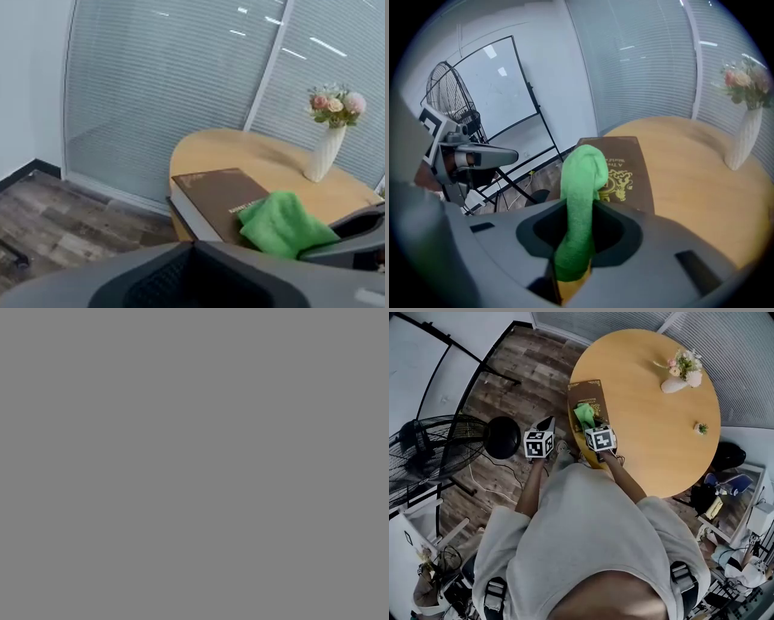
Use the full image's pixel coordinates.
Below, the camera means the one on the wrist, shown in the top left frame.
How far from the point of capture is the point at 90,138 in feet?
3.533

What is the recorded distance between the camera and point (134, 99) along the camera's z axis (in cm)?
95.1

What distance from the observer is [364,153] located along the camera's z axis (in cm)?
87.2

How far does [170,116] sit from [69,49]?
733 millimetres

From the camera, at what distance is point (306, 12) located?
676 mm

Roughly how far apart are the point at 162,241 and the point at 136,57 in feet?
3.433

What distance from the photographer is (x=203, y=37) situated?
2.603 feet

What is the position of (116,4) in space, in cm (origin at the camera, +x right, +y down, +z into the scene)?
(-39.2, -78.0, 75.8)

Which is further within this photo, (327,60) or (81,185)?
(81,185)

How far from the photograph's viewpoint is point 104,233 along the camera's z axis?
0.960 meters

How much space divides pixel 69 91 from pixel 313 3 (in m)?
1.429

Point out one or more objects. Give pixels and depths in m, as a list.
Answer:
- book (216, 195): 0.252 m

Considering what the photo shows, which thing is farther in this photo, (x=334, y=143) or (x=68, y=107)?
(x=68, y=107)

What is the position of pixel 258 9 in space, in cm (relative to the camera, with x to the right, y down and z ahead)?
(30.9, -69.1, 70.9)

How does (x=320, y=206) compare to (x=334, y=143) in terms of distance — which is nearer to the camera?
(x=320, y=206)

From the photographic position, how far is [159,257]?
0.087 m

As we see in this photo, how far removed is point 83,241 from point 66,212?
9.65 inches

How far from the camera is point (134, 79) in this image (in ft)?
2.975
